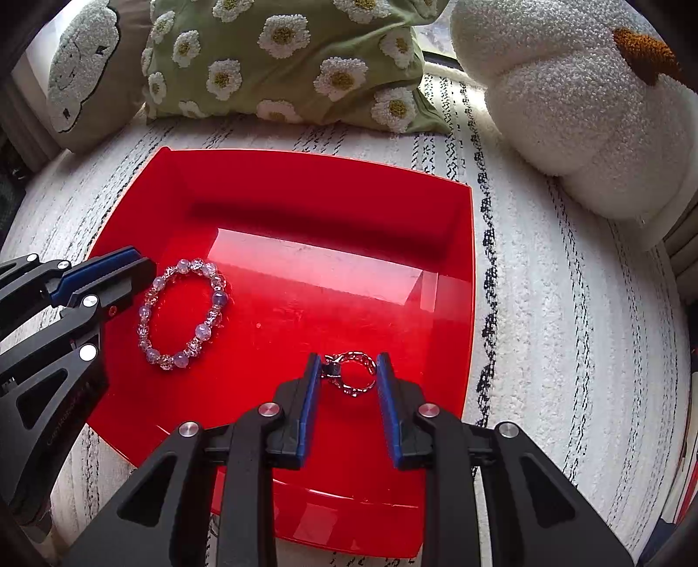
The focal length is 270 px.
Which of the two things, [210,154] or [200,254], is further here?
[200,254]

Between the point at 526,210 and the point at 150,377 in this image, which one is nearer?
the point at 150,377

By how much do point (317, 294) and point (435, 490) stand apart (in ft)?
0.41

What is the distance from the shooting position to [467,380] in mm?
89

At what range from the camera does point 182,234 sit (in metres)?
0.17

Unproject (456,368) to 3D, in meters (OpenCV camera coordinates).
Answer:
(0.045, 0.032, 0.102)

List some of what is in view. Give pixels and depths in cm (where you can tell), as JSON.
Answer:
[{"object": "silver openwork ring", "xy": [353, 372]}, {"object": "red tray", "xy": [305, 183], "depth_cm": 15.0}]

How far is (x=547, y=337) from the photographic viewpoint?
0.15 metres

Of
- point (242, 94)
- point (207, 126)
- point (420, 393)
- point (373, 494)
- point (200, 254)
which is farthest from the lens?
point (207, 126)

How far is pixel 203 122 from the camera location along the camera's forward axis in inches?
9.50

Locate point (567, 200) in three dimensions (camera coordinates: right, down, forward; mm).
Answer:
(236, -96, 204)

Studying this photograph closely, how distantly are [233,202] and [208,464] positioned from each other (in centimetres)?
16.7

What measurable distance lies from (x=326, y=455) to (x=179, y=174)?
0.21 m

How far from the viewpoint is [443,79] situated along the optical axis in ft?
0.94

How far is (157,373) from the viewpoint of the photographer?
0.14m

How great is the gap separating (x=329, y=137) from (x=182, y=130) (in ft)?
0.63

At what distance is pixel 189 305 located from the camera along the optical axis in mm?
154

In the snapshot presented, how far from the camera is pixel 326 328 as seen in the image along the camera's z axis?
5.93 inches
